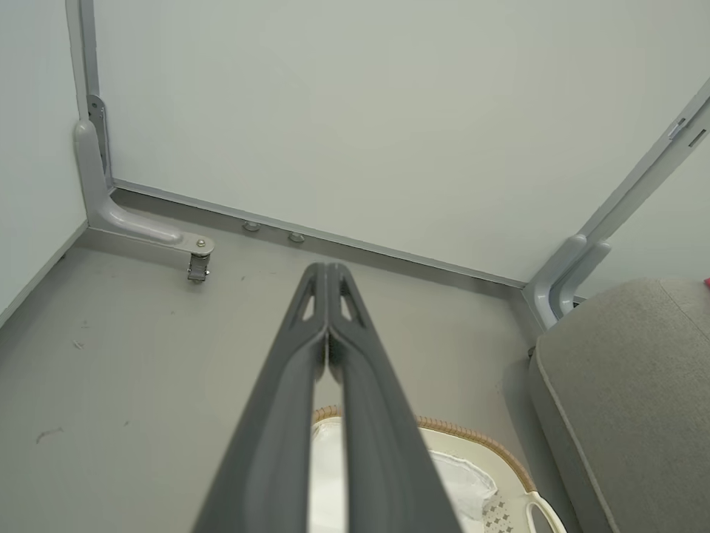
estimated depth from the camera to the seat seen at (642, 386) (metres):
0.488
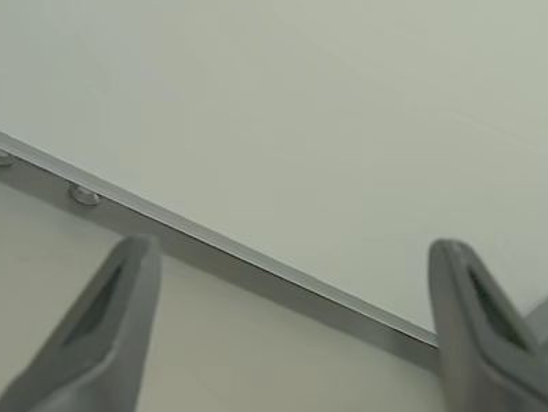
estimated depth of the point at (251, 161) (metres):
0.747
